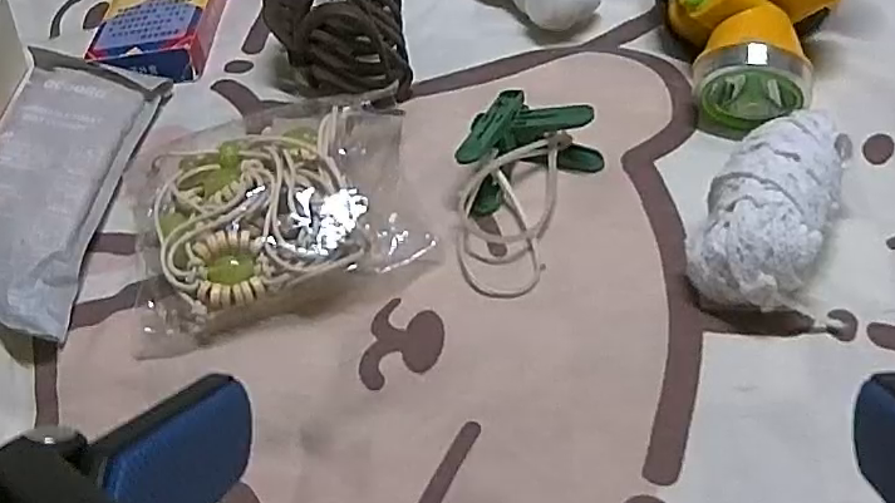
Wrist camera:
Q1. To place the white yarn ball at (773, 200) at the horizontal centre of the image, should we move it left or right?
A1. Left.

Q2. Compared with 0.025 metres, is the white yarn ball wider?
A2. Yep.

